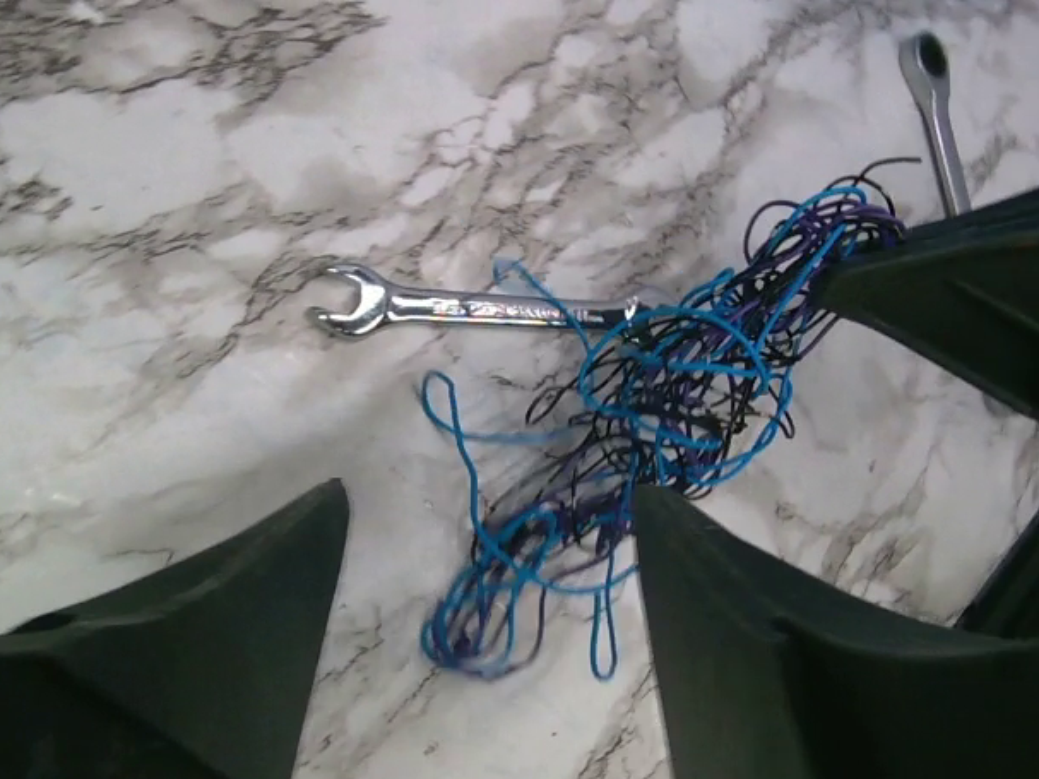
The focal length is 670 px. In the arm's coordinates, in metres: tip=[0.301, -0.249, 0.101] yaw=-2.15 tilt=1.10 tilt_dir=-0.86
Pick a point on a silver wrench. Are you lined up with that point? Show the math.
Silver wrench: at (469, 309)
Spot straight below the gripper: (384, 510)
Gap right in the picture ≈ 0.028 m
Gap up in the picture ≈ 0.071 m
Picture right, in the arm's axes = (cos(yaw), sin(yaw)) = (cos(-2.15), sin(-2.15)) = (-0.547, -0.837)
Picture up, in the arm's axes = (-sin(yaw), cos(yaw)) = (0.837, -0.547)
Move = gap right × picture right + gap up × picture up = 0.028 × (-0.547, -0.837) + 0.071 × (0.837, -0.547) = (0.044, -0.062) m
New position = tip + move = (0.301, -0.249) + (0.044, -0.062) = (0.345, -0.311) m
Distance to move = √(0.044² + (-0.062)²) = 0.076 m
Lined up (within 0.02 m)? 0.076 ≥ 0.02, so no
